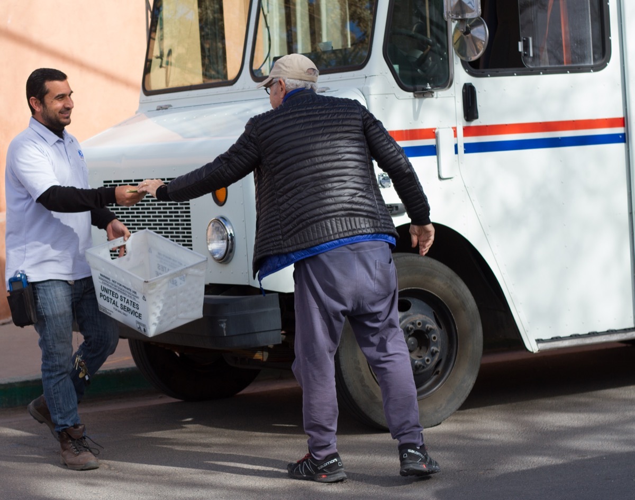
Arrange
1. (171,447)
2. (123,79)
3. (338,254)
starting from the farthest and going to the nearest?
(123,79), (171,447), (338,254)

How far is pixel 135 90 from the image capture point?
63.4 ft

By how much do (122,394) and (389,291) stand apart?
192 inches

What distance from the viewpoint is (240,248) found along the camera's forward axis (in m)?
9.08

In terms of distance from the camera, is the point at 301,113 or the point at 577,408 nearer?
the point at 301,113

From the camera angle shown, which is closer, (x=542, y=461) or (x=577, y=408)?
(x=542, y=461)

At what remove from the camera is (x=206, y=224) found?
9.30 m

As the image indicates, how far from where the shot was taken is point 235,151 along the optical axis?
8140 millimetres

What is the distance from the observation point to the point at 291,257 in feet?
26.4

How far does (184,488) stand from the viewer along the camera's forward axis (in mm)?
8352

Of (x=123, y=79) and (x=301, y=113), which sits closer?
(x=301, y=113)

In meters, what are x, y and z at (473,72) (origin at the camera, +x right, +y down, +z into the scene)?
(0.81, -0.93, 9.83)

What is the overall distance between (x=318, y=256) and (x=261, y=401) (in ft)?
13.5

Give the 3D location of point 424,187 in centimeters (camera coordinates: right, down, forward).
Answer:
(54, -32, 955)

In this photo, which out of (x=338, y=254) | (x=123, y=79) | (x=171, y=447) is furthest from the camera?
(x=123, y=79)

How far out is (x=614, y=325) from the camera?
417 inches

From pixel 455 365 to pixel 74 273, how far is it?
2222 millimetres

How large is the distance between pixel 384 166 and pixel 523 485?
4.92 ft

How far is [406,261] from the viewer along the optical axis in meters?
9.65

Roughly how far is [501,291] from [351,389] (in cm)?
118

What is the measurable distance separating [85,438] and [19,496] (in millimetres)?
1119

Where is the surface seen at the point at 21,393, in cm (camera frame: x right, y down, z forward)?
(-190, 92, 1210)

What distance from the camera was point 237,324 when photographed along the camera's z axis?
28.6 ft
